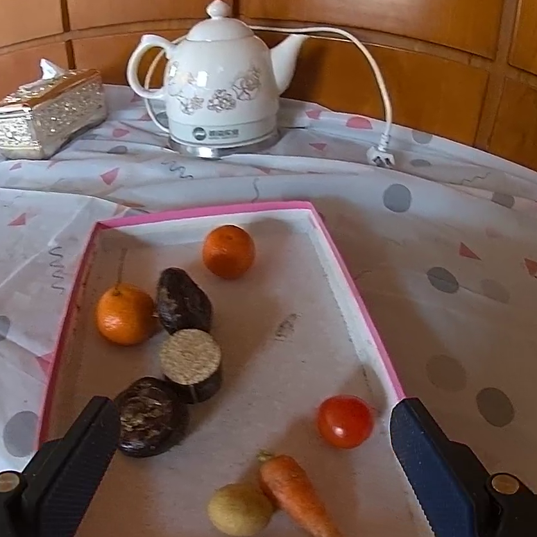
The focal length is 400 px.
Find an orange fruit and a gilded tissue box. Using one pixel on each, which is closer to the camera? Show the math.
Orange fruit: pixel (226, 246), depth ≈ 28.2 cm
Gilded tissue box: pixel (34, 121), depth ≈ 46.6 cm
Depths: 28.2 < 46.6
Closer to the camera: orange fruit
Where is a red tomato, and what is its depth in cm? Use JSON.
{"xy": [344, 416], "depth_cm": 19.0}
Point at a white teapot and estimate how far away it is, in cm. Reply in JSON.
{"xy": [223, 86], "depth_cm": 41.5}
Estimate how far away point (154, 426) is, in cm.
18.7
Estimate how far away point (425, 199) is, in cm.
37.9
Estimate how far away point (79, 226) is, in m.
0.36
